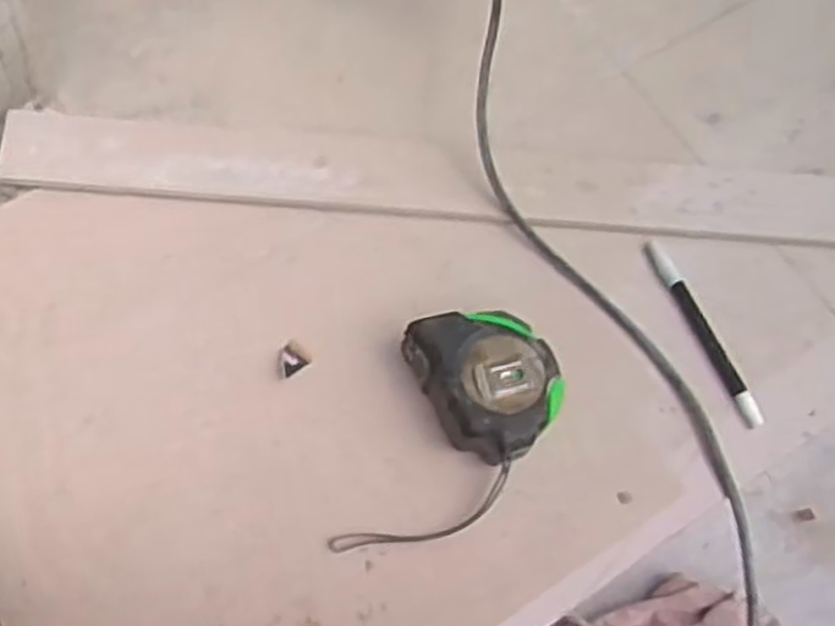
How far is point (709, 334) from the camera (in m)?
0.597
